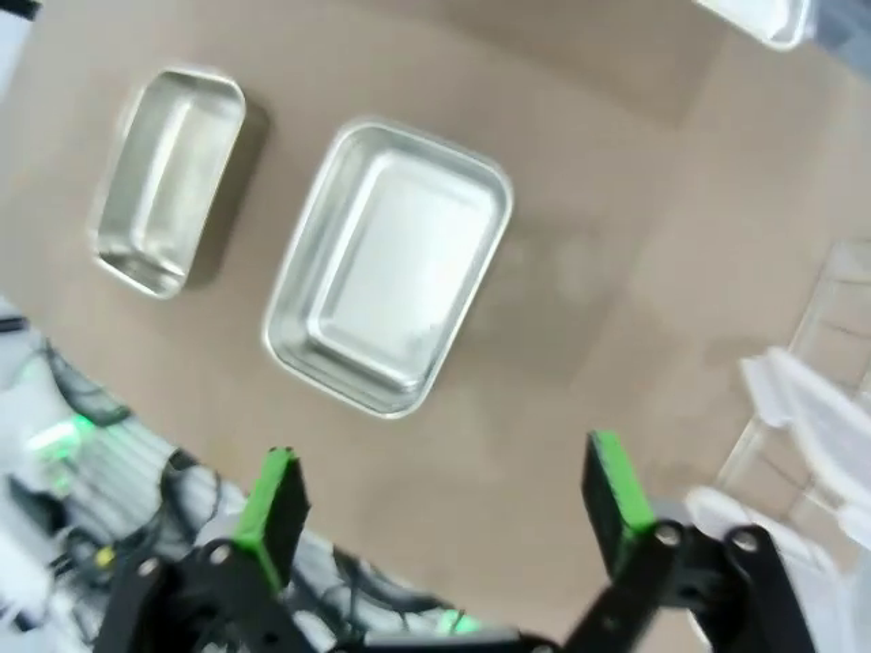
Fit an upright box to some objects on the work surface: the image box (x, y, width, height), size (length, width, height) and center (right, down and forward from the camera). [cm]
1. rectangular metal tray: [264, 120, 249, 298], [19.3, 12.6, 4.8], [-3.5, -4.2, 34.9] cm
2. small metal loaf pan: [93, 68, 174, 231], [19.5, 13.8, 5.4], [-22.4, -12.6, 37.3] cm

